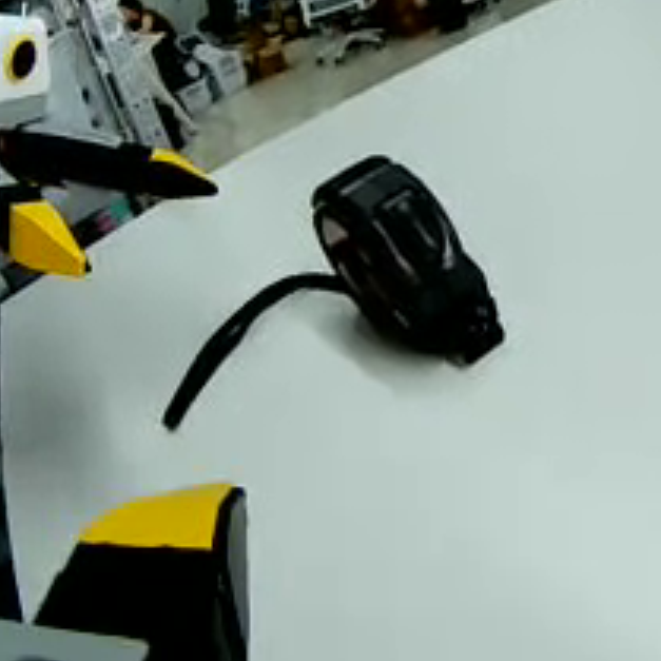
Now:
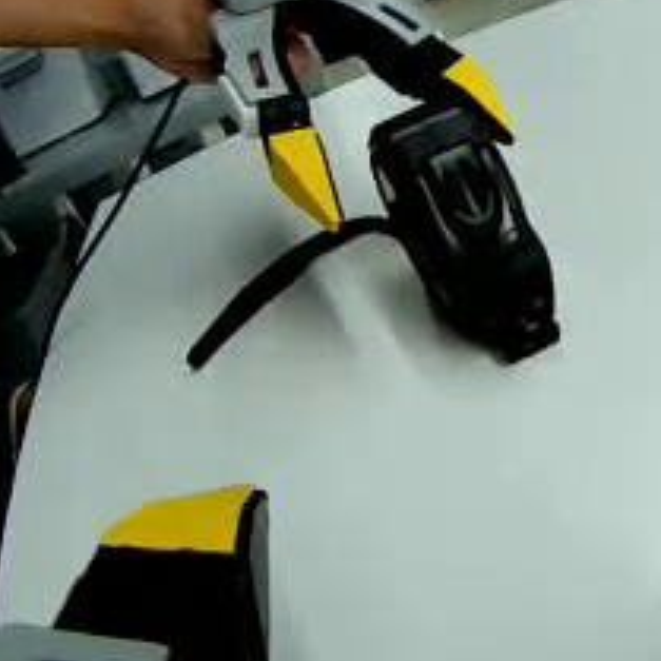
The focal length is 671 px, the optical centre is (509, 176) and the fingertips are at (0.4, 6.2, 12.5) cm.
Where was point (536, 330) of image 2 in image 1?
[487, 331]
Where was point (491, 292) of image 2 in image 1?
[442, 308]
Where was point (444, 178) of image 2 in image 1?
[398, 218]
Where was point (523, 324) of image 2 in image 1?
[474, 329]
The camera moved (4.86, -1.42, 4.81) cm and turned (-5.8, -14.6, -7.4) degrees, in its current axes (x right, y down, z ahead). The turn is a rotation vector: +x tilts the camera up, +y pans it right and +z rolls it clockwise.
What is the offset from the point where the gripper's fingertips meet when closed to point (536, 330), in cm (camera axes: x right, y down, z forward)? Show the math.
In image 1: (487, 331)
Lens distortion: small
Without the rotation = (487, 331) rotated by (5.8, 14.6, 7.4) degrees = (643, 270)
Disparity in x = 643 - 536 = 107 px
Pixels from centre = 643 - 509 = 134 px
Depth = (focal length · move right - pixels from centre · move ahead) / disparity = (671 · 4.86 - 134 · 4.81) / 107 = (3261.06 - 644.54) / 107 = 2616.52 / 107 = 24.5 cm
Right of the camera = (x - centre x) · depth / focal length = (536 - 509) · 24.5 / 671 = 1.0 cm
Down from the camera = (y - centre y) · depth / focal length = (330 - 176) · 24.5 / 671 = 5.6 cm
From the fingertips = (right, down, depth) - fingertips = (1.0, 5.6, 24.5) - (0.4, 6.2, 12.5) = (0.6, -0.6, 12.0) cm
If I closed now, would that point be between the fingertips? no
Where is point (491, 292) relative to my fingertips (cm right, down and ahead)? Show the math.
In image 1: (442, 308)
Lens distortion: small
Without the rotation = (442, 308) rotated by (5.8, 14.6, 7.4) degrees = (601, 240)
Disparity in x = 601 - 491 = 110 px
Pixels from centre = 601 - 509 = 92 px
Depth = (focal length · move right - pixels from centre · move ahead) / disparity = (671 · 4.86 - 92 · 4.81) / 110 = (3261.06 - 442.52) / 110 = 2818.54 / 110 = 25.6 cm
Right of the camera = (x - centre x) · depth / focal length = (491 - 509) · 25.6 / 671 = -0.7 cm
Down from the camera = (y - centre y) · depth / focal length = (292 - 176) · 25.6 / 671 = 4.4 cm
From the fingertips = (right, down, depth) - fingertips = (-0.7, 4.4, 25.6) - (0.4, 6.2, 12.5) = (-1.1, -1.8, 13.1) cm
If I closed now, would that point be between the fingertips? no
